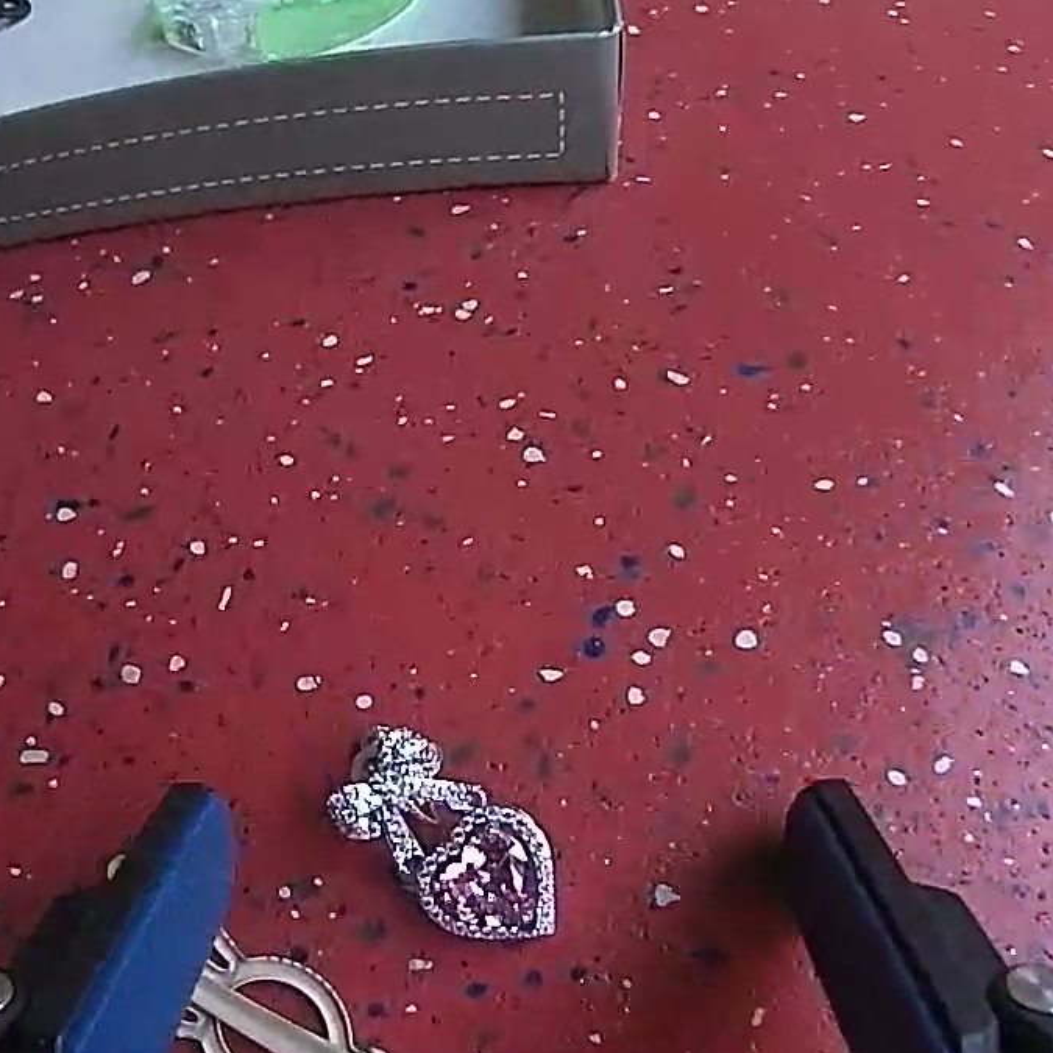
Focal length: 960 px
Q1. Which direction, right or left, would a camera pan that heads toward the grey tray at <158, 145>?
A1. left

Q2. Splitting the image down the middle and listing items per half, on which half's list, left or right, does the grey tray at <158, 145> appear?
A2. left

